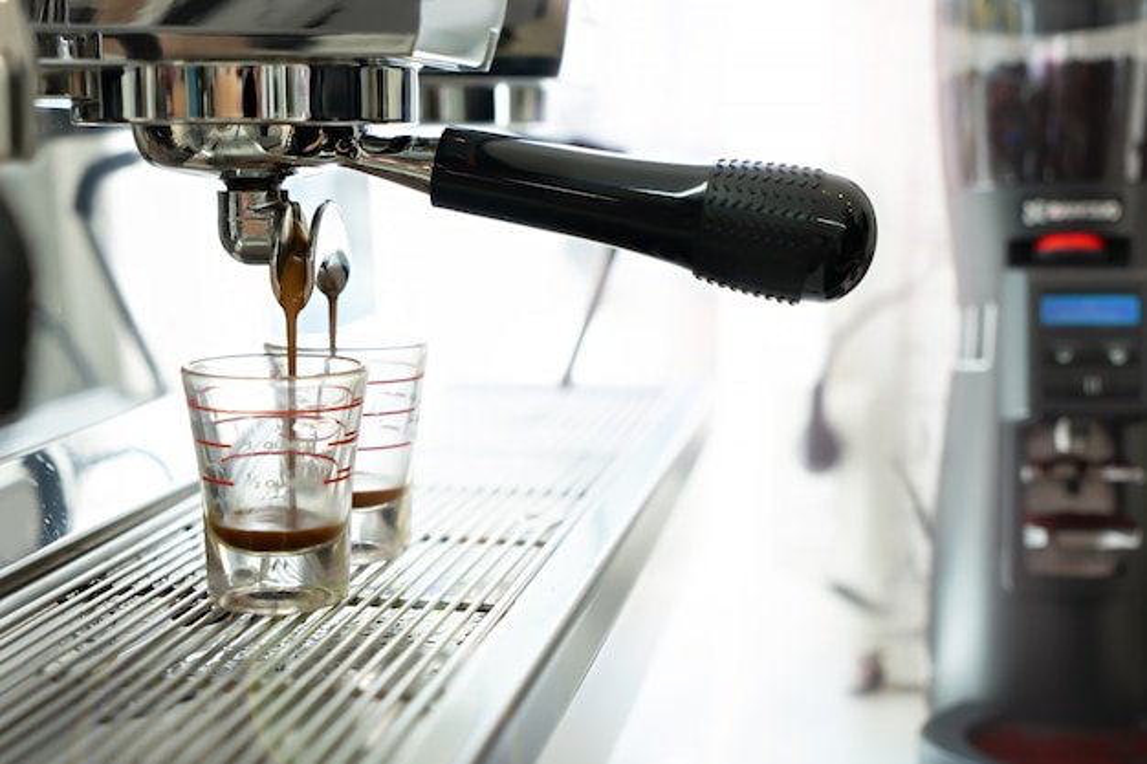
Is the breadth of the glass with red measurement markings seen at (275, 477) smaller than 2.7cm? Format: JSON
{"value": false}
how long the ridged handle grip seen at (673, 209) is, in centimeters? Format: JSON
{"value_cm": 12.1}
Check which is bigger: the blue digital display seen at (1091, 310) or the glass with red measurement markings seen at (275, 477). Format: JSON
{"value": "glass with red measurement markings"}
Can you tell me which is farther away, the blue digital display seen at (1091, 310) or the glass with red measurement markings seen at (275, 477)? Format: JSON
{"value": "blue digital display"}
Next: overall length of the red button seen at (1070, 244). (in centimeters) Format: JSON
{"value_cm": 3.6}
